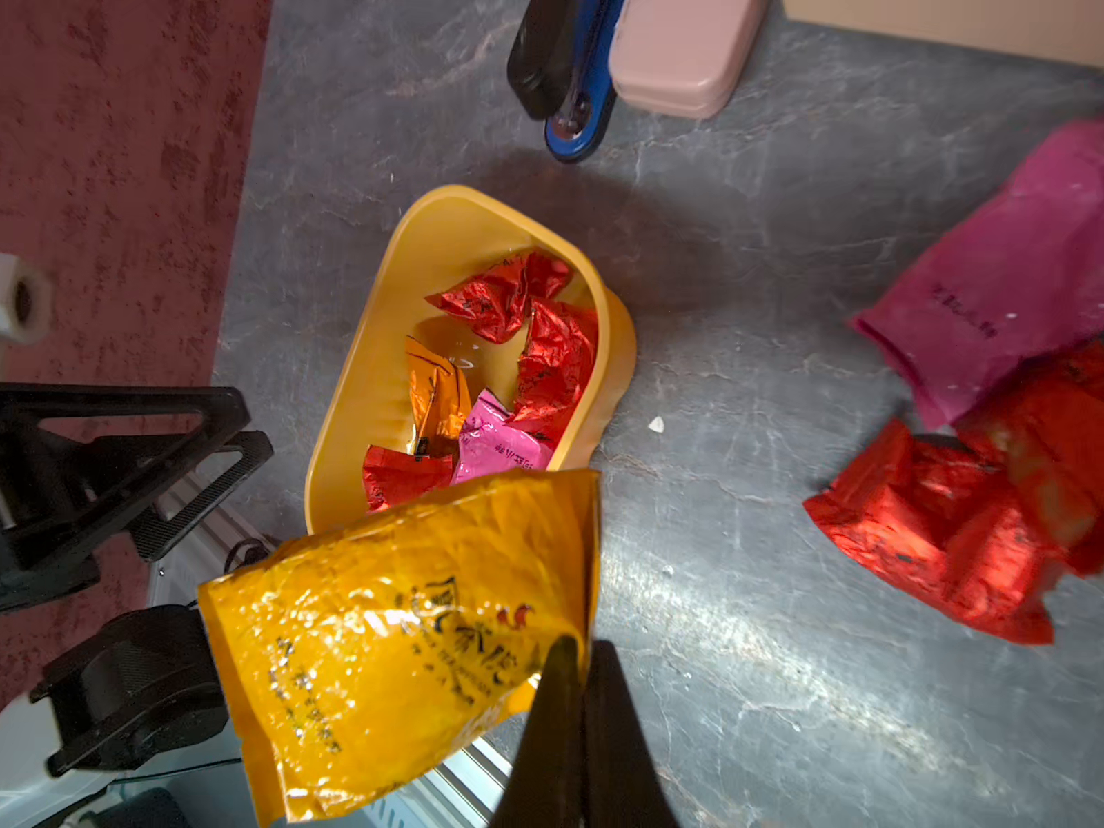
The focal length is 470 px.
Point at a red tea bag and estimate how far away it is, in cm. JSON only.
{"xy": [557, 357], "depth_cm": 25.5}
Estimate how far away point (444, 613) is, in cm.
8.4
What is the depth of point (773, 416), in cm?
23.4
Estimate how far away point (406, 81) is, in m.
0.37
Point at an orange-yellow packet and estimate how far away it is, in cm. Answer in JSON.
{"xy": [382, 636], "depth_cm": 8.4}
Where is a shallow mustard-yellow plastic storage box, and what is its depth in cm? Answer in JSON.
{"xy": [456, 234], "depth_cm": 29.0}
